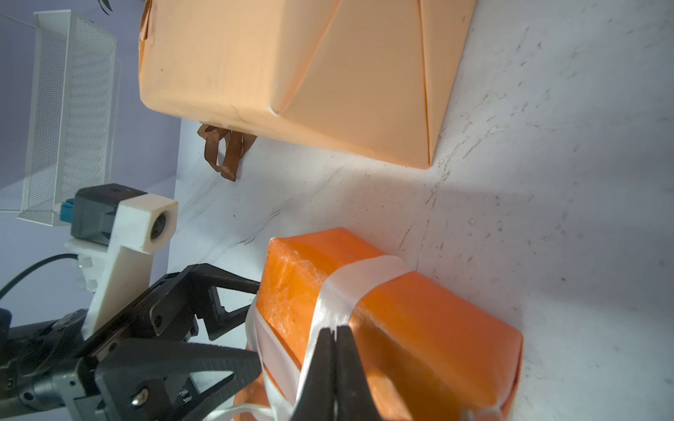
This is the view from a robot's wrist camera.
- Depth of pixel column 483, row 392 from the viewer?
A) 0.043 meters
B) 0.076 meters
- B
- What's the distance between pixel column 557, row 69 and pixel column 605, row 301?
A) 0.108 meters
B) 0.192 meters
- A
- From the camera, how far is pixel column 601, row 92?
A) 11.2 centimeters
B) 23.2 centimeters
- A
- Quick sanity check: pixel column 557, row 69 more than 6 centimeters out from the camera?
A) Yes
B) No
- A
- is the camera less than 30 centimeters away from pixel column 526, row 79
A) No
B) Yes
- B
